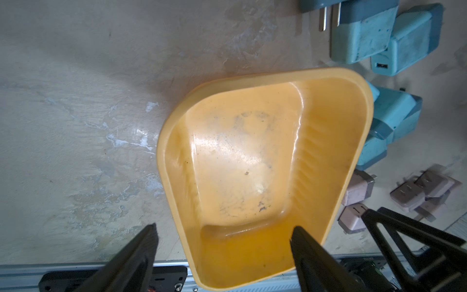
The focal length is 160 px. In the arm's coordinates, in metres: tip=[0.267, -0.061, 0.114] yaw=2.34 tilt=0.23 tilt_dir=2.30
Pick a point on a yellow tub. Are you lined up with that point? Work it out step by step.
Yellow tub: at (261, 139)
Where the gripper would land: (207, 148)
Offset right in the picture ≈ 0.064 m
Offset up in the picture ≈ 0.005 m
Picture right, in the arm's axes = (cos(yaw), sin(yaw)) = (cos(2.34), sin(2.34)) = (-0.696, 0.718)
Picture up, in the arm's axes = (-sin(yaw), cos(yaw)) = (-0.718, -0.696)
Move = offset right × picture right + offset up × picture up = 0.064 × (-0.696, 0.718) + 0.005 × (-0.718, -0.696) = (-0.048, 0.042) m
Goal = tip + move = (0.267, -0.061) + (-0.048, 0.042) = (0.219, -0.019) m
Distance to move = √((-0.048)² + 0.042²) = 0.064 m
Lined up (within 0.02 m)? 0.064 ≥ 0.02, so no
